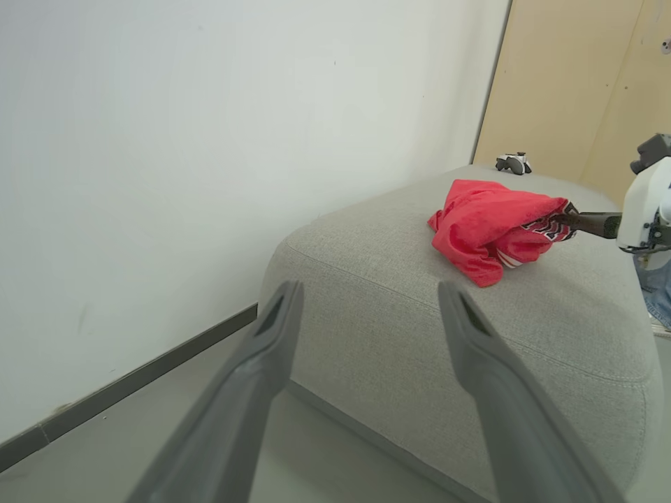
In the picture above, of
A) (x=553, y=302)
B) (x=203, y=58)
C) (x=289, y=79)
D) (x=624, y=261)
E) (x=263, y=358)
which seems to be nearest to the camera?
(x=263, y=358)

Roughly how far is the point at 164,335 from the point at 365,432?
0.45 metres

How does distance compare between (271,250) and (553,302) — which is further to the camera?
(271,250)

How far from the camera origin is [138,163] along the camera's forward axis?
58.8cm

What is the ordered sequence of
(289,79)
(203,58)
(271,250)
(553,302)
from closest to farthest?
(553,302) < (203,58) < (289,79) < (271,250)

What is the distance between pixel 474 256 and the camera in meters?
0.41

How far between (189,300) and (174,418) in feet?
0.75

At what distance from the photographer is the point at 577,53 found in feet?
4.64

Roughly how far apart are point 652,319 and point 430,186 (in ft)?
2.82

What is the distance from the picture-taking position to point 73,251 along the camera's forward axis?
0.55 meters

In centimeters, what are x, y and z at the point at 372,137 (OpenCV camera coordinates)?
(11.6, -35.6, 107.3)

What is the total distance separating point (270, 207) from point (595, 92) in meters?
1.59

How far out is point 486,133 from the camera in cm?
178.7

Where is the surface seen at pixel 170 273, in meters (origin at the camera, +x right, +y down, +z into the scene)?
(-0.317, 0.044, 0.691)

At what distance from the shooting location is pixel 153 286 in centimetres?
67.1

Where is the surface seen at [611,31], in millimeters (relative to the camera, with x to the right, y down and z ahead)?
(1151, -933, 1281)

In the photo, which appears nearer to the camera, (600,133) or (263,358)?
(263,358)

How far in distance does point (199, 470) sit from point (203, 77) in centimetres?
69.0

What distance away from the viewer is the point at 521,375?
0.218 feet

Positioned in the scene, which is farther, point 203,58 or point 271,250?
point 271,250

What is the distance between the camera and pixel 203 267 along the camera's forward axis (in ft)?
2.44

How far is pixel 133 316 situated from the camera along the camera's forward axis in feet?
2.15

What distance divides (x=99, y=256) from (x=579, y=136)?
6.234 ft
